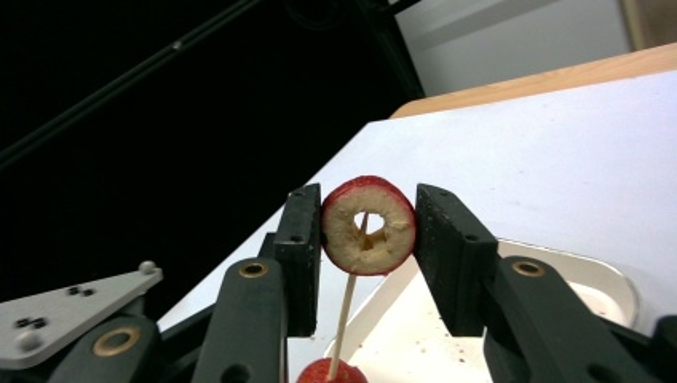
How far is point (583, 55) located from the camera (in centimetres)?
132.4

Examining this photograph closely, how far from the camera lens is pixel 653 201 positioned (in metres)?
0.214

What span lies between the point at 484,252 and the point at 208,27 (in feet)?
4.472

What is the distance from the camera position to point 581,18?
1.252 meters

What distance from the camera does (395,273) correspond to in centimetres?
27.5

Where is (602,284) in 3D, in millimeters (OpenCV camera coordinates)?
(143, 51, 186)

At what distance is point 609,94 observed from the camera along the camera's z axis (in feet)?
1.042

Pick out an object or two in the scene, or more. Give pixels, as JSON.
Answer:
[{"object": "skewer", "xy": [348, 300]}, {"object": "ring-shaped fruit slice", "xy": [368, 224]}]

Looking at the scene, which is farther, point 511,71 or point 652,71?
point 511,71

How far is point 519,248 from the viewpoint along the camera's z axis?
223mm

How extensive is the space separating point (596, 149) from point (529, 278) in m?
0.275

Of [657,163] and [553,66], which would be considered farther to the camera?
[553,66]

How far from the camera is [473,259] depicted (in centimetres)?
7.2

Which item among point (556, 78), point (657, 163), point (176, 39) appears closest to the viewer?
point (657, 163)

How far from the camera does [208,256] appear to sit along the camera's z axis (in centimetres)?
128.3

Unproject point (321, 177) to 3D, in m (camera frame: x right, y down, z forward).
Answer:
(-0.027, -0.022, 0.583)

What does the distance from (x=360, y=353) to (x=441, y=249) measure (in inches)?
7.74

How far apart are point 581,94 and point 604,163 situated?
0.394 feet
